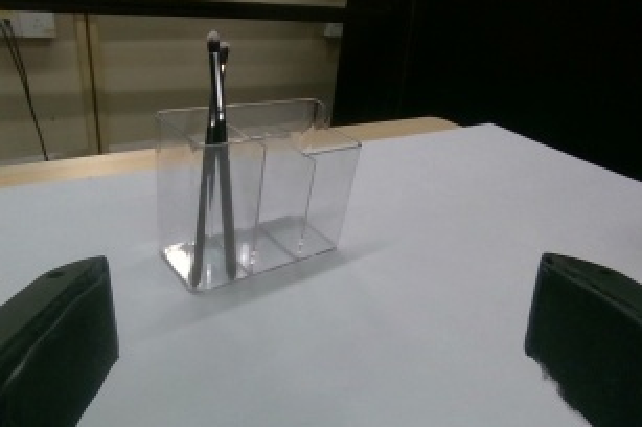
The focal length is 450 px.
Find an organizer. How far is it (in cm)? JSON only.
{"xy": [249, 218], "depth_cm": 27.9}
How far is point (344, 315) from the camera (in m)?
0.290
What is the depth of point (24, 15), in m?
1.166
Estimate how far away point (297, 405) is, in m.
0.228
